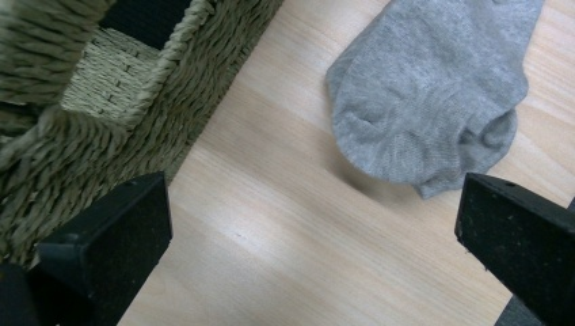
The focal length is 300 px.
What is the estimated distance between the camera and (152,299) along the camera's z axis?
17.4 centimetres

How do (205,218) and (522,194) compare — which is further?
(205,218)

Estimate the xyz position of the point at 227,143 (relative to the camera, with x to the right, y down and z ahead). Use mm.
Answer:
(-34, -12, 172)

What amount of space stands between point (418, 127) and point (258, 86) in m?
0.090

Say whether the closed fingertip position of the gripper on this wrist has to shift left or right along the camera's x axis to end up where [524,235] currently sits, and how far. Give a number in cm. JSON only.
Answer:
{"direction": "right", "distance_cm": 4.6}

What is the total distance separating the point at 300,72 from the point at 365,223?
0.307ft

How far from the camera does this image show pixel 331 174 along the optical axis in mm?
168

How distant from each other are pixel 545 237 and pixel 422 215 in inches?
4.15

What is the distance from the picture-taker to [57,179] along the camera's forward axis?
3.47 inches

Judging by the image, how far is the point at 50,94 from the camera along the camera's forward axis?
7.2 centimetres

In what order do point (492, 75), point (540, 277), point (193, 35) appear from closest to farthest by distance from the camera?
point (540, 277) < point (193, 35) < point (492, 75)

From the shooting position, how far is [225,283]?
0.172 m

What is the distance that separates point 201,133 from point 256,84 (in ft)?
0.142

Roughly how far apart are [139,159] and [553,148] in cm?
21.1

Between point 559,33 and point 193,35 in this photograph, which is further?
point 559,33

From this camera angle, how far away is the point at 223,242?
172 mm

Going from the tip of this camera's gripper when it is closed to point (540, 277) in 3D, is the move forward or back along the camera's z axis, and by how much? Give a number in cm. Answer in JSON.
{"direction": "back", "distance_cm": 4.8}

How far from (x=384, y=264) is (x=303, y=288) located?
4.8 centimetres

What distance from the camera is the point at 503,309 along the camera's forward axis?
0.529 ft

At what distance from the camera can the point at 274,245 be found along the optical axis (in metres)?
0.170

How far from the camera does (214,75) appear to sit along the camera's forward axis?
0.145m

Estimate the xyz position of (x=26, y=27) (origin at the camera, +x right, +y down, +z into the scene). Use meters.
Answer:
(-0.053, -0.028, 0.060)

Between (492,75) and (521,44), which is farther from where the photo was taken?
(521,44)

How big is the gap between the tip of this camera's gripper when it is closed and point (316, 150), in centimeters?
5.9

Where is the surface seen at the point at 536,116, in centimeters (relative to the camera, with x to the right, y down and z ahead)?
(13.7, -2.6, 16.0)

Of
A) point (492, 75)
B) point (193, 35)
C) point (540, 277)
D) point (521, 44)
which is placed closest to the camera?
point (540, 277)

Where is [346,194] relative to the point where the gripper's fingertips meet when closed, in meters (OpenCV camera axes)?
(0.025, 0.009, 0.055)
